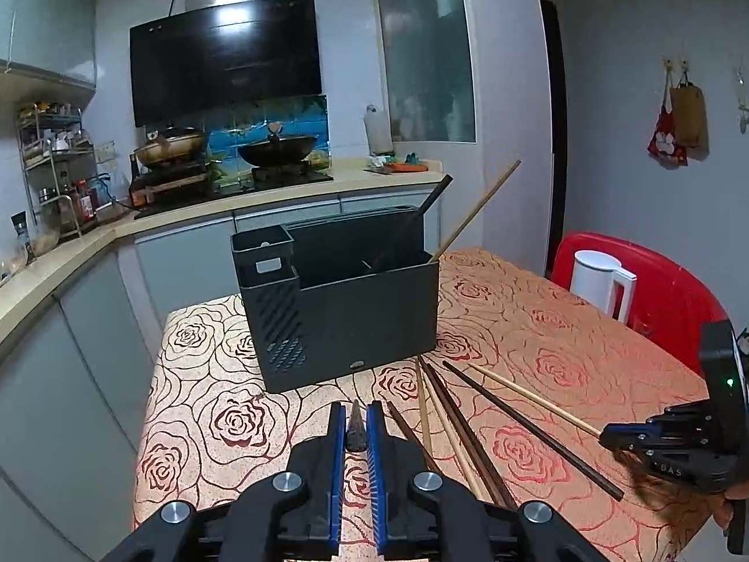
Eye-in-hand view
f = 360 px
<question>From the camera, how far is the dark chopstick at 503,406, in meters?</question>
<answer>0.323</answer>
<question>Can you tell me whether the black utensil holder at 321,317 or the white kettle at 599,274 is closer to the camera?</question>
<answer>black utensil holder</answer>
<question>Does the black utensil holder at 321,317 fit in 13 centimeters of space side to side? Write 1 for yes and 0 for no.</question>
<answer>0</answer>
